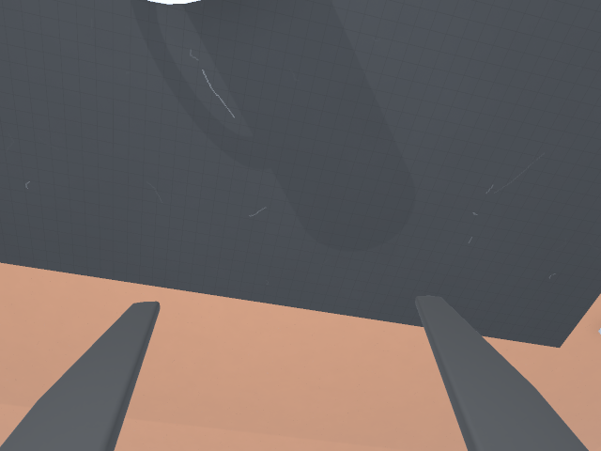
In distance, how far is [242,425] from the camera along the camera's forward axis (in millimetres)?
1637

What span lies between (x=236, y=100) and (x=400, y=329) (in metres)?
1.229

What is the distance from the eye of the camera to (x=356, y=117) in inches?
11.14

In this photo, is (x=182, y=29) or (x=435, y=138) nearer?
(x=182, y=29)

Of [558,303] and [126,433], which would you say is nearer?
[558,303]

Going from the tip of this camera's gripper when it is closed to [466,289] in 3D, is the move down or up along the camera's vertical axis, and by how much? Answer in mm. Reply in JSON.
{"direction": "down", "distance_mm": 26}

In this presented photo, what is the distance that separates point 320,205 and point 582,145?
17.5 centimetres

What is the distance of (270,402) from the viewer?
156.9 cm

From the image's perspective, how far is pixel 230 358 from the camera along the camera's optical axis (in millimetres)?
1446

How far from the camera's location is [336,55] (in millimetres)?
263

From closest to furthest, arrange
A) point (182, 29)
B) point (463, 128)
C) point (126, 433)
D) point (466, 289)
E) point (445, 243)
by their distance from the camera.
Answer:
point (182, 29) → point (463, 128) → point (445, 243) → point (466, 289) → point (126, 433)

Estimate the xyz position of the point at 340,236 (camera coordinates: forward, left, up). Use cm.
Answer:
(33.1, -2.9, -0.8)

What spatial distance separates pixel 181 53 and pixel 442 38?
0.150m

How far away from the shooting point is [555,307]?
14.68 inches

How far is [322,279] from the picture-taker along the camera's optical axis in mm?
353

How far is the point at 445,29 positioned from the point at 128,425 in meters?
1.748

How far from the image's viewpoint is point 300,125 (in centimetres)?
28.5

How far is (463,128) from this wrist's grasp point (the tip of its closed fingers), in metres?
0.197

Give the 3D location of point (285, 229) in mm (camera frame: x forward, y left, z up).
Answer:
(327, 11, -3)

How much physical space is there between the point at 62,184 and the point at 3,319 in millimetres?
1298

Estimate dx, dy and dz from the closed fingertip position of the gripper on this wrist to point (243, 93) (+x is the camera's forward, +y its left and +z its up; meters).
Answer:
(0.126, 0.030, 0.105)

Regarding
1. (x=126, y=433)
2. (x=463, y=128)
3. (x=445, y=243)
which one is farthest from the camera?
(x=126, y=433)

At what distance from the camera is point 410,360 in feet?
4.801

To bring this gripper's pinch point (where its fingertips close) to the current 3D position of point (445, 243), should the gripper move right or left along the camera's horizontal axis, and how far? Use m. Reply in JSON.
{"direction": "right", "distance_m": 0.112}

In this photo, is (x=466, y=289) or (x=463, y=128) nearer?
(x=463, y=128)

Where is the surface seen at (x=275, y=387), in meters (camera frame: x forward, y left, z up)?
(1.526, 0.084, -0.546)

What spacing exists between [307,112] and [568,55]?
15.6cm
